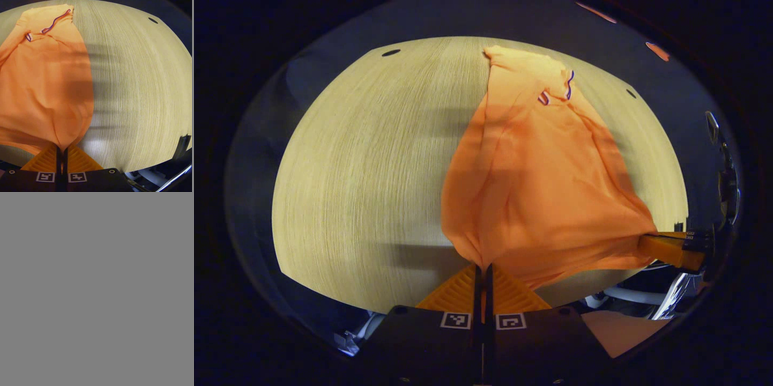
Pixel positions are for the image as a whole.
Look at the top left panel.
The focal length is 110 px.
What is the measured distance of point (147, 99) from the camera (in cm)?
20.9

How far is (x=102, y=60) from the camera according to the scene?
0.712 feet

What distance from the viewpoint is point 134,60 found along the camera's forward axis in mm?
229

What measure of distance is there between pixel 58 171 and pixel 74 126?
0.092 m

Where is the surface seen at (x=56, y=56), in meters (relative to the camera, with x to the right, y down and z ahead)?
(-0.074, -0.091, 0.193)

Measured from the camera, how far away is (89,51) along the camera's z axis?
0.219m

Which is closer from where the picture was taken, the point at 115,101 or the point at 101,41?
the point at 115,101

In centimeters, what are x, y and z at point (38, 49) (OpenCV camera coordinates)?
(-11.7, -11.8, 19.1)

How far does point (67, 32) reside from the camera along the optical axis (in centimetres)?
22.0

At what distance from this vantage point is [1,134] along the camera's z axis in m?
0.128

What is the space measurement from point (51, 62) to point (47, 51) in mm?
35

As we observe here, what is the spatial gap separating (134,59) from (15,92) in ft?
0.874

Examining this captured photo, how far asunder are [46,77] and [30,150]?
151 millimetres

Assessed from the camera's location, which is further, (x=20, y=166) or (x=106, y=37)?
(x=106, y=37)

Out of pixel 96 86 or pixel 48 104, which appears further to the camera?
pixel 96 86

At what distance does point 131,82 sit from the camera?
0.212 m

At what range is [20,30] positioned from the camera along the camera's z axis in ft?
0.639
